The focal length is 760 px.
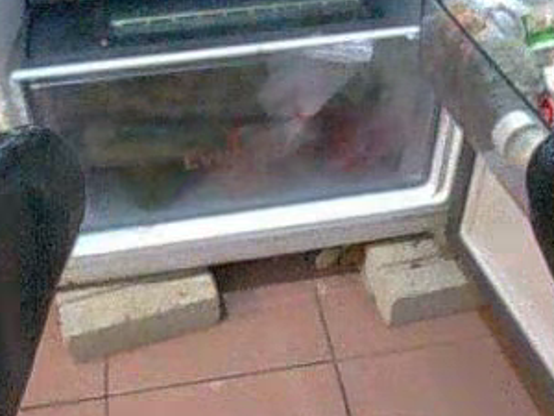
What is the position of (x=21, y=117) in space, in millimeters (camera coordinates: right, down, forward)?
(-272, -97, 794)

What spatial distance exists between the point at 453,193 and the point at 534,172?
2.798 feet

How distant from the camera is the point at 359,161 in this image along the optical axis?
3.148 ft

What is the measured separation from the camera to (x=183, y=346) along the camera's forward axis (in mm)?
994

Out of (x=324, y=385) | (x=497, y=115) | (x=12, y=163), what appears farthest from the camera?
(x=324, y=385)

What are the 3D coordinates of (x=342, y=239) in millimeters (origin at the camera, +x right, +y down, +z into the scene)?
(84, 39, 1003)

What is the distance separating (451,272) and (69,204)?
3.070 feet

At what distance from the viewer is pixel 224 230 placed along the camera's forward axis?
96.4cm

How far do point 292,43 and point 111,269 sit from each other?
0.373 m

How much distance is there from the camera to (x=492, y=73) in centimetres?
59.8

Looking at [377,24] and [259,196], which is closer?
[377,24]

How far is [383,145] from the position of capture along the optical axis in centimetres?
94.5

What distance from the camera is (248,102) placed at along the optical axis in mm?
857

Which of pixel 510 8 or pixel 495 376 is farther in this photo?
pixel 495 376

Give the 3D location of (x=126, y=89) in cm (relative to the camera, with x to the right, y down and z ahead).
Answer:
(-16.2, -12.8, 80.4)

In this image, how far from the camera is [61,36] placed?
2.671 ft

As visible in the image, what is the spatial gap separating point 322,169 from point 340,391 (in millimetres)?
272

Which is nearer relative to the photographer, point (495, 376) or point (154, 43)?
point (154, 43)

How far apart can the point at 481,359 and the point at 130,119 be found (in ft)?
1.736

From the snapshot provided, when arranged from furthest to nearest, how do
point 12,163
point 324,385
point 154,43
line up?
point 324,385
point 154,43
point 12,163

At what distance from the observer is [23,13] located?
32.31 inches

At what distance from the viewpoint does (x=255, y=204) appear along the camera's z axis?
0.977m
